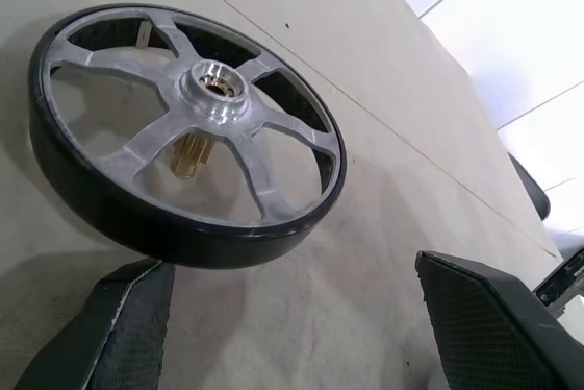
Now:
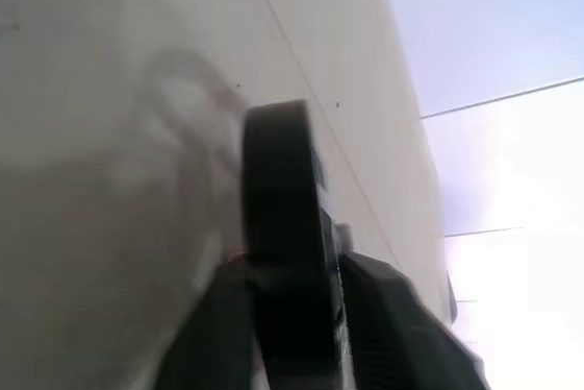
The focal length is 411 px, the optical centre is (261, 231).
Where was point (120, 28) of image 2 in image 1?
[20, 17]
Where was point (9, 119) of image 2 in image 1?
out of view
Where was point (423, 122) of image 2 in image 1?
[422, 23]
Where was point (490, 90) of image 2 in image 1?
out of view
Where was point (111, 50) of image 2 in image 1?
[18, 36]
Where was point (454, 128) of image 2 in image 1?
[457, 13]
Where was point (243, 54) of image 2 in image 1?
hidden
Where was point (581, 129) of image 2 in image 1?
out of view
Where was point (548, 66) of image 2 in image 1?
out of view
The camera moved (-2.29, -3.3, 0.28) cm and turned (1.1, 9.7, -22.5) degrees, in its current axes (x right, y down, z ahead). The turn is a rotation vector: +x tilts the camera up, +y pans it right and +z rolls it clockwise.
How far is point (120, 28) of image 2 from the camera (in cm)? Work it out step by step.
Match in image 1: (20, 17)
Lens distortion: too large to triangulate
Depth by eye ≈ 10.2 cm
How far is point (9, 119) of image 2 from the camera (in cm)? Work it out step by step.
Match in image 1: out of view, so can't triangulate
Depth by eye ≈ 7.5 cm
